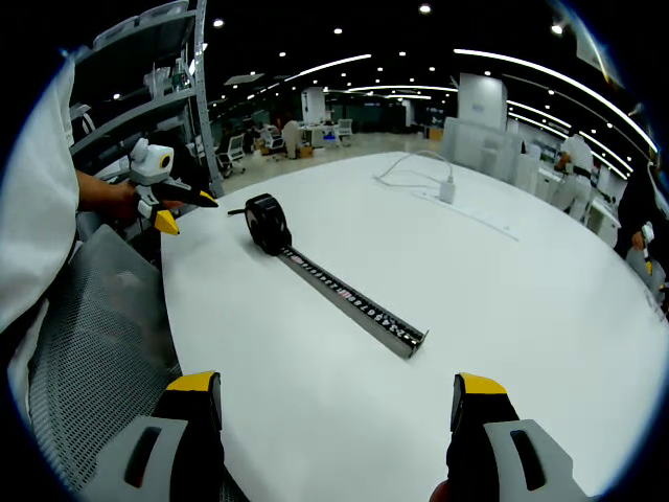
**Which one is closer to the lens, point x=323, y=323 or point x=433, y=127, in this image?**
Point x=323, y=323.

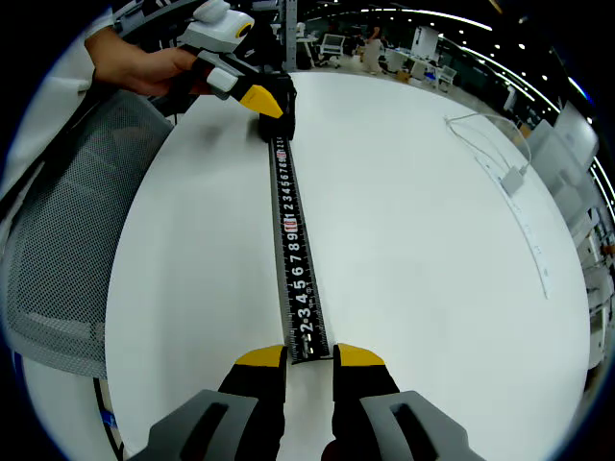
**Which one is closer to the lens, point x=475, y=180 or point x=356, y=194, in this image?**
Point x=356, y=194.

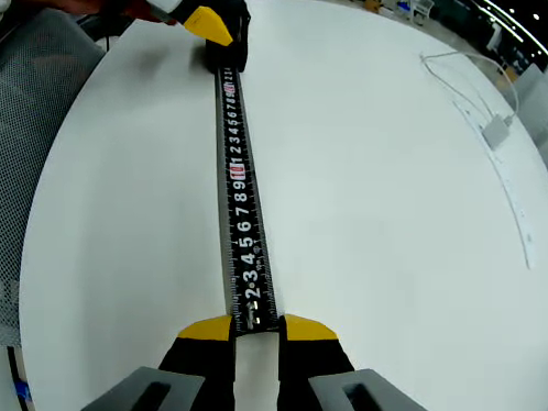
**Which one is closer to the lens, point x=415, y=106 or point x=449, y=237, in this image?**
Point x=449, y=237.

